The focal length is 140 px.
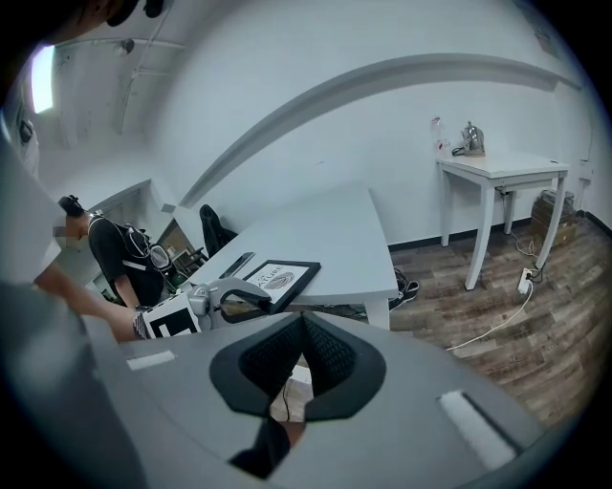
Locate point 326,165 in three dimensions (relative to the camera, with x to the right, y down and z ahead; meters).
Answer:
(0.136, -0.531, 0.932)

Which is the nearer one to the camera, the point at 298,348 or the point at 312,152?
the point at 298,348

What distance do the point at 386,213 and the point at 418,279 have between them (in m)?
0.536

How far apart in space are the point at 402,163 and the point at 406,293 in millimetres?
838

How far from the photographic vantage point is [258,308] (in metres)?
0.251

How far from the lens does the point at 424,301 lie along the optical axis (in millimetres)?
730

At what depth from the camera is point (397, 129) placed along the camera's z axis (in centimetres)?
66.8

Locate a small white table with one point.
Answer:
[496, 173]

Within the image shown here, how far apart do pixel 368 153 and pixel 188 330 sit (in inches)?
43.74

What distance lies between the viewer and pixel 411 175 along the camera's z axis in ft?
2.618

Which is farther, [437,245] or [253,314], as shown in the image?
[437,245]

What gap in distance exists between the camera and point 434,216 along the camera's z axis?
88.2cm

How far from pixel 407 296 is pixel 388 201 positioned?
0.662 m

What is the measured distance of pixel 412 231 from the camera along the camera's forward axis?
3.287 ft

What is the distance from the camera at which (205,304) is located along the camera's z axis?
0.529ft

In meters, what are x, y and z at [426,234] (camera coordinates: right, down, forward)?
(0.964, -0.060, 0.976)

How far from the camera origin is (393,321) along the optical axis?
72.6 centimetres

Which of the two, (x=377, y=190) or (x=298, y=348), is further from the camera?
(x=377, y=190)
